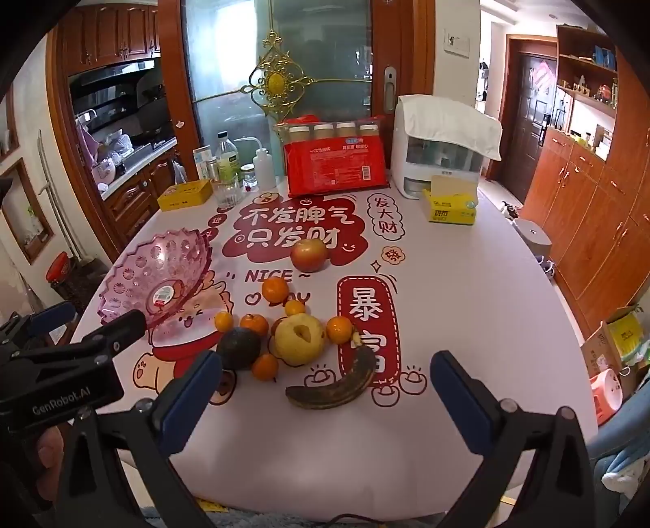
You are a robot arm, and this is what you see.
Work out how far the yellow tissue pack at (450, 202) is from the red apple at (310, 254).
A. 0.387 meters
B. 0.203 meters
A
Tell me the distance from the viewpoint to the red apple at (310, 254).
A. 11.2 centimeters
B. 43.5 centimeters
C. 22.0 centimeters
B
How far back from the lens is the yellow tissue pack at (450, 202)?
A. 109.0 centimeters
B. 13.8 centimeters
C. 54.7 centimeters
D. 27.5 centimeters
C
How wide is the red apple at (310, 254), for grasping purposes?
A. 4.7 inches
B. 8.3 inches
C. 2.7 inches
C
